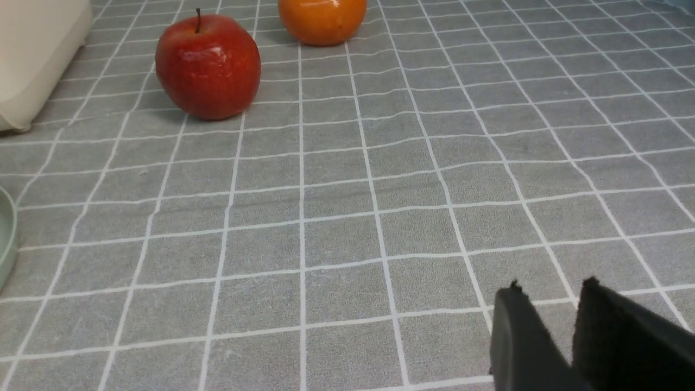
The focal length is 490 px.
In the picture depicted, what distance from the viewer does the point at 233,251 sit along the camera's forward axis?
0.298m

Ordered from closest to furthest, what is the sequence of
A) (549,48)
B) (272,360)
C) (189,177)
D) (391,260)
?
(272,360) < (391,260) < (189,177) < (549,48)

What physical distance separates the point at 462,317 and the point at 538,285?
4.8 cm

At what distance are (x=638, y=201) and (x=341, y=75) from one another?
0.887 ft

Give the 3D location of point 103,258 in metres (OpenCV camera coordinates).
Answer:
(-0.153, 0.033, 0.299)

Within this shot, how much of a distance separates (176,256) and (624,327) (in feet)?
0.857

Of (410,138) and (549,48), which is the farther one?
(549,48)

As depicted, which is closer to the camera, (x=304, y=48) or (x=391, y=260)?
(x=391, y=260)

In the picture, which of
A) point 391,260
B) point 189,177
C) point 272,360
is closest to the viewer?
point 272,360

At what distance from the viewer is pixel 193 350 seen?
0.249m

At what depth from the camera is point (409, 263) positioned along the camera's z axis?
11.22 inches

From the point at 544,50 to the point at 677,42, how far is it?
12.7cm

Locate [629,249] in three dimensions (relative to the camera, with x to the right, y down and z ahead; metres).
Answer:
(0.155, 0.026, 0.284)

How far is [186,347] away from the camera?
0.250 metres

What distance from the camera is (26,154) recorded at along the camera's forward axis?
1.266 ft

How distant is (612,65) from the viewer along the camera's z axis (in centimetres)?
45.0

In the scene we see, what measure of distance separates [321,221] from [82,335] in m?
0.145

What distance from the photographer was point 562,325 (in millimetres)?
249

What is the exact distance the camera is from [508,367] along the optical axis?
8.4 cm

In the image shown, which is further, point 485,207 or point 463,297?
point 485,207

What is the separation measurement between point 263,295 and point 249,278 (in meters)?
0.016

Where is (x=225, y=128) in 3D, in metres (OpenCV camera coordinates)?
(-0.108, -0.062, 0.402)

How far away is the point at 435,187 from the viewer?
0.335 m
